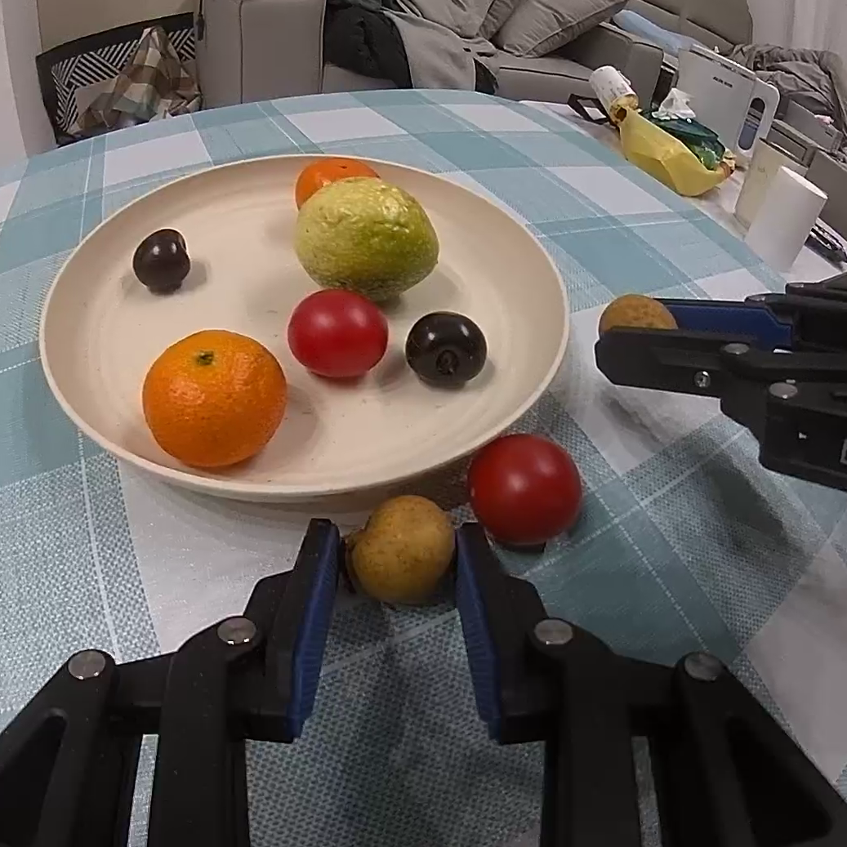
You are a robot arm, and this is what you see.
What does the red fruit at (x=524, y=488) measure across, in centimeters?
3.4 cm
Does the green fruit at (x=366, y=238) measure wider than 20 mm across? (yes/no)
Yes
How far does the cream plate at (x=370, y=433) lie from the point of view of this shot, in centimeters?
17.5 cm
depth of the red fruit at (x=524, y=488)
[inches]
5.4 in
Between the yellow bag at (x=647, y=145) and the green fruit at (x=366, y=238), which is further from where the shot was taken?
The yellow bag
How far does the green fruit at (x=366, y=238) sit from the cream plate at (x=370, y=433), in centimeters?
7.3 cm
